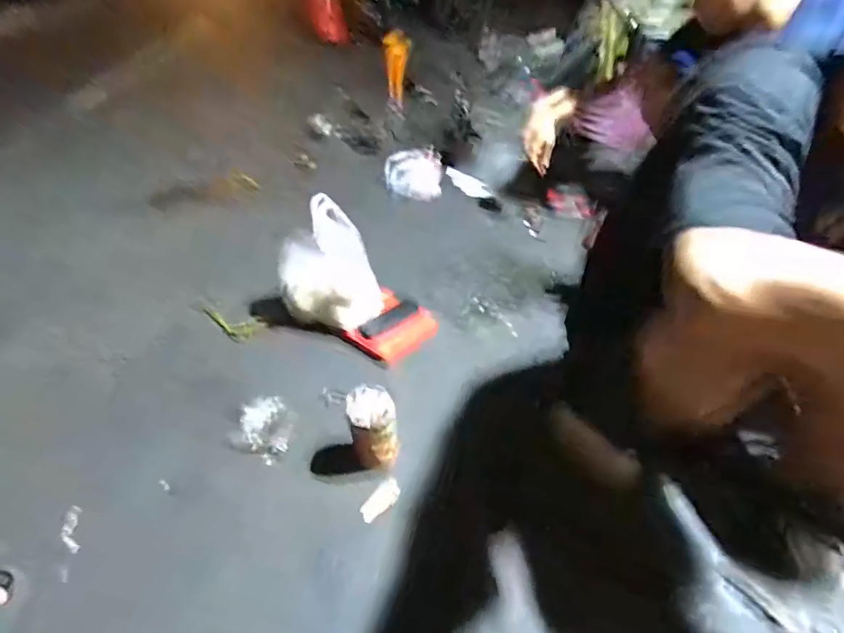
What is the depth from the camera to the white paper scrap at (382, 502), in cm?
88.2
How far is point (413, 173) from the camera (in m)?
1.69
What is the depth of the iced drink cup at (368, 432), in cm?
90.8
